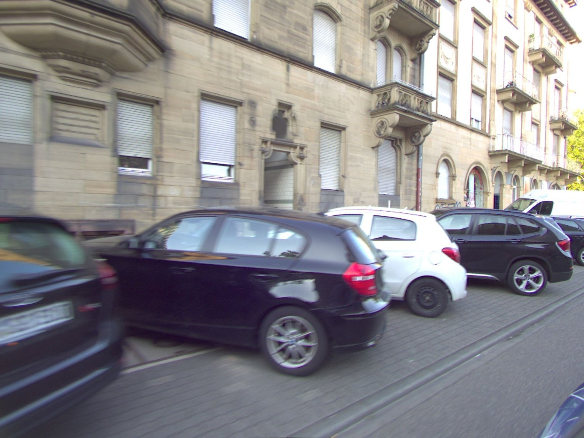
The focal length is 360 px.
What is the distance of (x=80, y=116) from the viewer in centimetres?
748

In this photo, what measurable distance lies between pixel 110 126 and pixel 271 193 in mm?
5859

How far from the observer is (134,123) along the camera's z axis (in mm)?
8242

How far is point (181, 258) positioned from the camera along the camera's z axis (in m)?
3.51

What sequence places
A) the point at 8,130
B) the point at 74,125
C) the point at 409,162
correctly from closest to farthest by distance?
the point at 8,130 → the point at 74,125 → the point at 409,162

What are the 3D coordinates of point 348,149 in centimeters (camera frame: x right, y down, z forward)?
(196, -232, 1254)

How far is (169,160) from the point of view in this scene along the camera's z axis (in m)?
8.53

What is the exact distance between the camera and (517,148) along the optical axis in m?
20.1

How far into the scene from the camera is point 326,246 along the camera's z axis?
3.23 metres

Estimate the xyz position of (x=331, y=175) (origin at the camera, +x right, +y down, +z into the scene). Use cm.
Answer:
(135, -145, 1237)

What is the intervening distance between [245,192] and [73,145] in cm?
415

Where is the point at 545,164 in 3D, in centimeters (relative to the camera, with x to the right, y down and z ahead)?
(1750, -361, 2503)

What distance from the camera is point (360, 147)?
13.0 meters

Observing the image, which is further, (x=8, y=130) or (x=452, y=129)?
(x=452, y=129)

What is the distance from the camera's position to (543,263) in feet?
22.0

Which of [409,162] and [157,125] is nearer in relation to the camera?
[157,125]

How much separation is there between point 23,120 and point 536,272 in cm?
1007

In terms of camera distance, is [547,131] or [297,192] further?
[547,131]

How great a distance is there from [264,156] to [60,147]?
5.00 metres

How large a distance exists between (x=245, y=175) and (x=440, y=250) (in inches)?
238

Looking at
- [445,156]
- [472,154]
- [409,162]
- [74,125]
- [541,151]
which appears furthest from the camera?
[541,151]

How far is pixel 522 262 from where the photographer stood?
22.1 feet

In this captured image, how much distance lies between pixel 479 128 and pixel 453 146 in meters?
2.78
